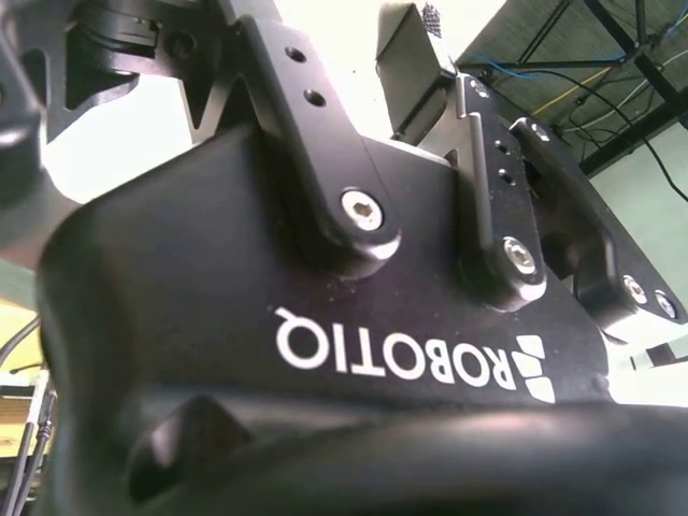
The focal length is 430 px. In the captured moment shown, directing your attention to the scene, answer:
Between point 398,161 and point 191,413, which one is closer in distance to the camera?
point 191,413

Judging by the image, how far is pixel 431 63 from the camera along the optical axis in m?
0.136

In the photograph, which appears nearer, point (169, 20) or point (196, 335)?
point (196, 335)

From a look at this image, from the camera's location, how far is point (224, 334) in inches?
2.38

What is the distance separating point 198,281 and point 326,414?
0.027 m

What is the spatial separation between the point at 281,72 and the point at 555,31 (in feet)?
4.891

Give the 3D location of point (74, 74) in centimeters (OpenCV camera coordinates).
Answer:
(-7.3, -5.0, 11.6)

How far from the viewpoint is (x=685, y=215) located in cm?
151.2

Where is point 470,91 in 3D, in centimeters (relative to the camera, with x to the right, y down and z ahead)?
(3.8, -4.9, 12.6)

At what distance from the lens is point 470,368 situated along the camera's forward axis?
0.254 ft

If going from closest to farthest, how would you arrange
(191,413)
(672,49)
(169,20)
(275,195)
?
(191,413) < (275,195) < (169,20) < (672,49)

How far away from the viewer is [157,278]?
6.1cm

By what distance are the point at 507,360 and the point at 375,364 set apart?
0.099 feet

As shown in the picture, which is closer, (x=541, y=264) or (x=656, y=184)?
(x=541, y=264)

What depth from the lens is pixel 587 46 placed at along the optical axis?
1.307m

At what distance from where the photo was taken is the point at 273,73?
0.086 metres

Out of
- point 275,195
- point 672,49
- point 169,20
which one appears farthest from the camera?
point 672,49

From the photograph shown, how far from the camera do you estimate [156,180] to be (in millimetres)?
71

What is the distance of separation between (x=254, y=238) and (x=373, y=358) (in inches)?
1.11

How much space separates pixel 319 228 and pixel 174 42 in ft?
0.299

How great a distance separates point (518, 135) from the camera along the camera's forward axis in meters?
0.136

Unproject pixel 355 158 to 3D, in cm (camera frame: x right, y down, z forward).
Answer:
(0.3, -1.9, 8.3)

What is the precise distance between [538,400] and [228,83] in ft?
0.315
